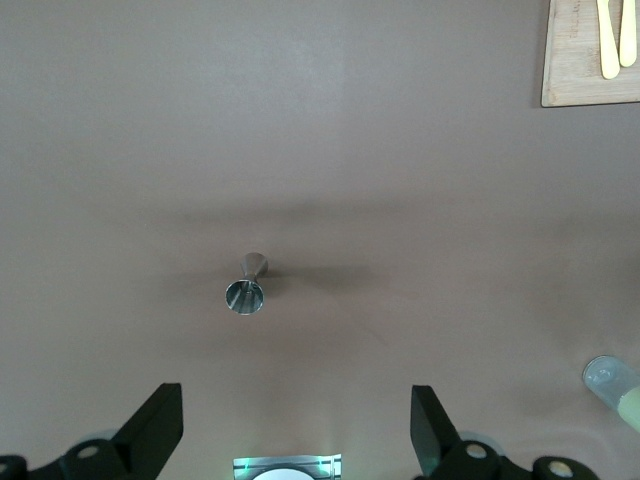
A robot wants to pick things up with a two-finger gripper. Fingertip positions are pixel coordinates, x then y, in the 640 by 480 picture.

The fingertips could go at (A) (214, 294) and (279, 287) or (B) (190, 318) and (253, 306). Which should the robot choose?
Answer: A

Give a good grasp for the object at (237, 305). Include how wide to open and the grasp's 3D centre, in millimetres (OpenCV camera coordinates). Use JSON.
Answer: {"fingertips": [[221, 282], [271, 295]], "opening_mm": 67, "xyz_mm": [-101, 59, 510]}

